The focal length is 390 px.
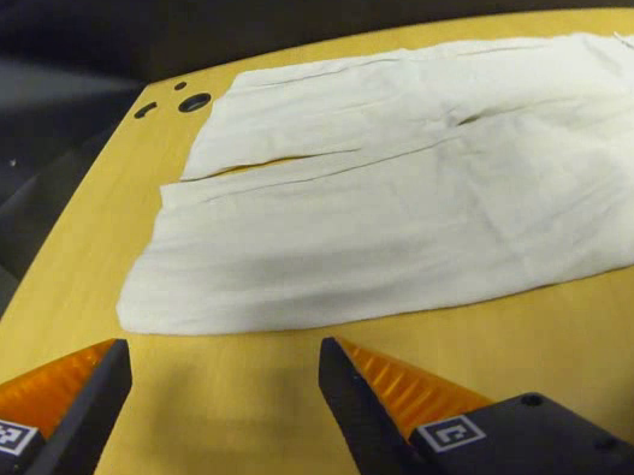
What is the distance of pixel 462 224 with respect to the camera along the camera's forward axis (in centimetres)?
29.2

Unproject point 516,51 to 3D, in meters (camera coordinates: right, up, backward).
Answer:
(0.297, 0.265, -0.426)

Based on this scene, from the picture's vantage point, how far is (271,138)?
0.425 meters

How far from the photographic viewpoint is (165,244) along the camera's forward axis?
346 millimetres

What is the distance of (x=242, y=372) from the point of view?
24.9 cm

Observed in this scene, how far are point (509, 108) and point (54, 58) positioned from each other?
2.296 feet

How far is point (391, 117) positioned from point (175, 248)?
0.276 meters

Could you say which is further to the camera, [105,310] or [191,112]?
[191,112]

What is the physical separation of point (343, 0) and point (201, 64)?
0.921 ft

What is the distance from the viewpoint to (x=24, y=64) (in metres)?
0.458

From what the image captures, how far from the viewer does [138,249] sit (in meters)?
0.352

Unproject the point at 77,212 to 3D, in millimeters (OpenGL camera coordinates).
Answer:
(-300, 27, -419)

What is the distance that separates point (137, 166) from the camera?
45.6 centimetres

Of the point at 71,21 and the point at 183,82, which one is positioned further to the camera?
the point at 183,82

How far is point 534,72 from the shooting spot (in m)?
0.390

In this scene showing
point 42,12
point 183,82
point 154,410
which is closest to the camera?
point 154,410

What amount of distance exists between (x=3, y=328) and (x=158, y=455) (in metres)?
0.257

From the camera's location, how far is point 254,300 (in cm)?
28.7

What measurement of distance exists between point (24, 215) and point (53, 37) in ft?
1.362

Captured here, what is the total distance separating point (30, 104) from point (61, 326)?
509 millimetres

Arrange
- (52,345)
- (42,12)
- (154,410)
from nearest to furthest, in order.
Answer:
(154,410)
(52,345)
(42,12)

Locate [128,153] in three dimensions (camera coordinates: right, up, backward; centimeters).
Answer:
(-26.5, 13.1, -48.3)

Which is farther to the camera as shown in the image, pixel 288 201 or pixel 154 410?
pixel 288 201
